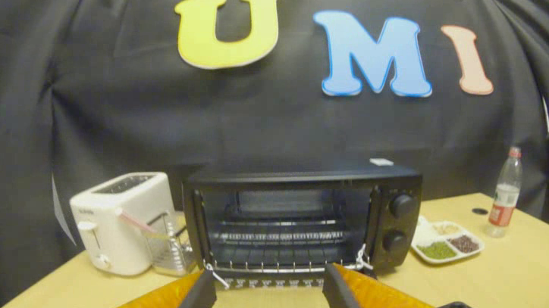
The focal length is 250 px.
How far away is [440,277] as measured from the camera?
0.943 feet

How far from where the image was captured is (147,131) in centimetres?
63.5

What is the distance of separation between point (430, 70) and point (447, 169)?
361 millimetres

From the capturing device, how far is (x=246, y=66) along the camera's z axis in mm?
623

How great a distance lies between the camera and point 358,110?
0.632 m

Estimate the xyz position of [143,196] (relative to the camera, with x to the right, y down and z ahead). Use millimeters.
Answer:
(-244, 89, 400)

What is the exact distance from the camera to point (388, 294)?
9.2cm

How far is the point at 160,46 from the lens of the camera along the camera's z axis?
606mm

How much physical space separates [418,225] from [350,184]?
1.024ft

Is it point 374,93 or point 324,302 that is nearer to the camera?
point 324,302

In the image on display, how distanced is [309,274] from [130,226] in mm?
312

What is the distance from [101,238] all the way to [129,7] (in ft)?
2.755

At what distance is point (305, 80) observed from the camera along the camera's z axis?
62.7 cm

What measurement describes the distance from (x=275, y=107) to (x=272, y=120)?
0.042 m

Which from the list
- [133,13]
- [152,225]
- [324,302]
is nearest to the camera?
[324,302]

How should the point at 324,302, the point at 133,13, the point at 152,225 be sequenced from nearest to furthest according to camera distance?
1. the point at 324,302
2. the point at 152,225
3. the point at 133,13

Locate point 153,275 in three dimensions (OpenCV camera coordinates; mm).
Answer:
(-225, 258, 361)

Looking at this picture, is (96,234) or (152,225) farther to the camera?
(152,225)

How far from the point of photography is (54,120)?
1.904 feet

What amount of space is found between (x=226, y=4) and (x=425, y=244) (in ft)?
2.896

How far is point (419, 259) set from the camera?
35.5 centimetres

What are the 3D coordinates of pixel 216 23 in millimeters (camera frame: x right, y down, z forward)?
(-166, -446, 616)
